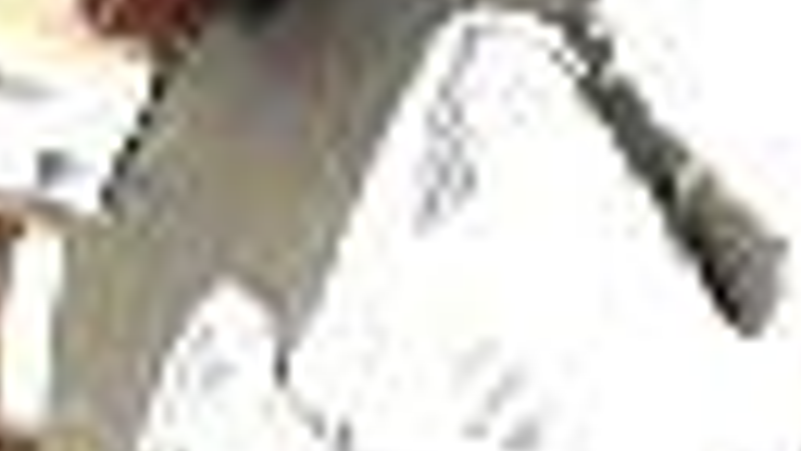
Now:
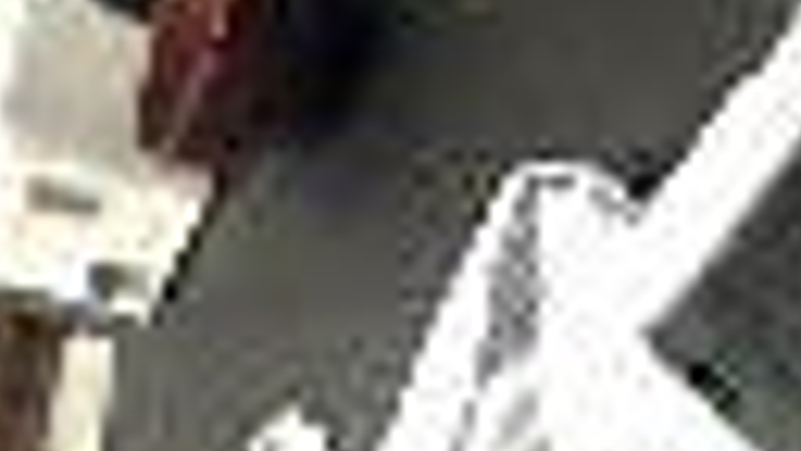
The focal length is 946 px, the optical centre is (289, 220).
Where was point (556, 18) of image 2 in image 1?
out of view
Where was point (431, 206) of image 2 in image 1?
[374, 76]
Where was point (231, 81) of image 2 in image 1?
out of view
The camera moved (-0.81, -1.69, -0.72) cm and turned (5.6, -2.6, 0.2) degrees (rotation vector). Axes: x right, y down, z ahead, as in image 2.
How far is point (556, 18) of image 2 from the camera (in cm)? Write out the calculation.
In image 1: out of view, so can't triangulate
Depth by eye ≈ 35.8 cm
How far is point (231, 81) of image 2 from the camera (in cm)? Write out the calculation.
In image 1: out of view, so can't triangulate
Depth by eye ≈ 48.5 cm
